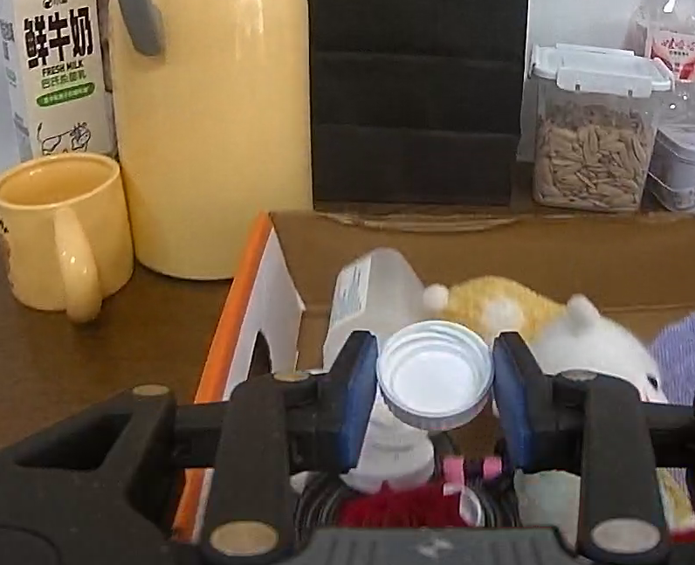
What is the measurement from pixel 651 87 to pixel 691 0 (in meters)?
0.167

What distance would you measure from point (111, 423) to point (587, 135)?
0.487 meters

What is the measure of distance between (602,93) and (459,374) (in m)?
0.412

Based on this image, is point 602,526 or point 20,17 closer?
point 602,526

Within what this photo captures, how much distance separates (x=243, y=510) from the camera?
71 mm

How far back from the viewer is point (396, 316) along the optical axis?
11.62 inches

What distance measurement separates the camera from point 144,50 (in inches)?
13.87

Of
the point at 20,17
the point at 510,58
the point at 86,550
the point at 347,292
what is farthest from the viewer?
the point at 510,58

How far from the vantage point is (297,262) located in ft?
1.255

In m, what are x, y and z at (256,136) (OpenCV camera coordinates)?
(-0.059, -0.091, 0.407)

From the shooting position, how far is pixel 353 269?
1.107ft

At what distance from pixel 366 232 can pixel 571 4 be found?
37.0 cm

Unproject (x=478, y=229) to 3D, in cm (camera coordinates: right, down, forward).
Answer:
(7.4, -3.0, 36.5)

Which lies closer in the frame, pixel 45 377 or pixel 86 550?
pixel 86 550

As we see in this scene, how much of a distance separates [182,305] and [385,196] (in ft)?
0.710

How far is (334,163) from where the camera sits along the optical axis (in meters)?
0.547

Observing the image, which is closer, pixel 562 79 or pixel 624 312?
pixel 624 312

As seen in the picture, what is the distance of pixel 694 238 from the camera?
0.368 meters

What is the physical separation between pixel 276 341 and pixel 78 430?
0.244m

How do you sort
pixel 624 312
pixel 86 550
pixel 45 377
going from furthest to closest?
pixel 624 312
pixel 45 377
pixel 86 550

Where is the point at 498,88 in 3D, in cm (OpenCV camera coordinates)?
(12.1, -15.6, 50.1)

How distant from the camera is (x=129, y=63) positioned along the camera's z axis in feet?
1.231

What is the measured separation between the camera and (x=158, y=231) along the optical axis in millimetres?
429
